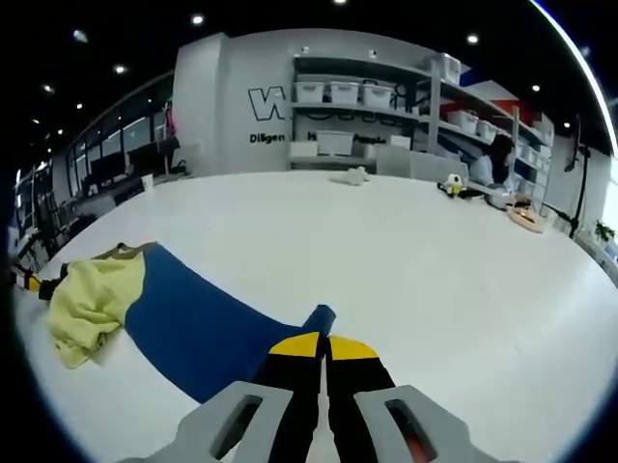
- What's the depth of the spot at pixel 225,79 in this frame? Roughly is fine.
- approximately 181cm
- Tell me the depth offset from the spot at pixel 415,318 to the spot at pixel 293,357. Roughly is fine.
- approximately -12cm
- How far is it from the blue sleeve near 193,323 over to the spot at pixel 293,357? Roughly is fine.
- approximately 15cm
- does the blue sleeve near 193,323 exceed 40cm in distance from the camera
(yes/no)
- no
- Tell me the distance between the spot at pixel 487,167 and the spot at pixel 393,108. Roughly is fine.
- approximately 158cm
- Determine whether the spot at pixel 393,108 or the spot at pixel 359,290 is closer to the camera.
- the spot at pixel 359,290
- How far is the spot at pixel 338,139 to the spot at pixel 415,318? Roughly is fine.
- approximately 215cm
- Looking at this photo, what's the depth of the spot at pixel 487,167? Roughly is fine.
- approximately 112cm
